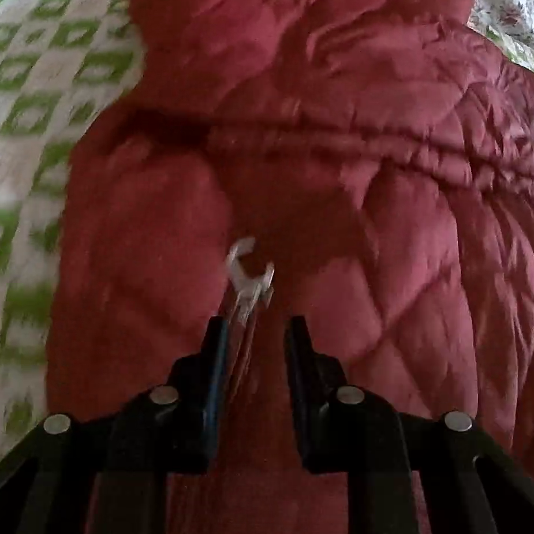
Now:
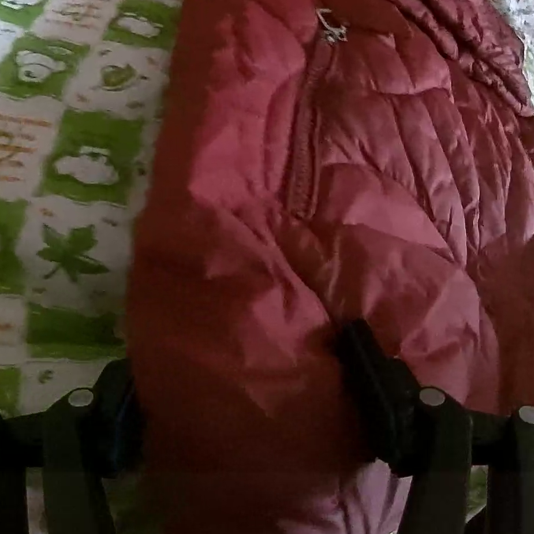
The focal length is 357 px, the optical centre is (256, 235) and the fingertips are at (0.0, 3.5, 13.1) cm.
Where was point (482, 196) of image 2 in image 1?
[482, 410]
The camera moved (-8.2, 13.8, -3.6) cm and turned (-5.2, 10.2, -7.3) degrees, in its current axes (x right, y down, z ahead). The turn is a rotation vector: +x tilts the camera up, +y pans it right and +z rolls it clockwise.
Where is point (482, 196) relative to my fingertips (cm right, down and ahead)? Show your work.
In image 1: (482, 410)
Lens distortion: too large to triangulate
Estimated depth ≈ 24.1 cm
Right of the camera ≈ 17.9 cm
Down from the camera ≈ -3.1 cm
From the fingertips = (right, down, depth) − fingertips = (17.9, -3.1, 24.1) − (0.0, 3.5, 13.1) = (17.9, -6.6, 11.0) cm
Is that point where the fingertips would close? no
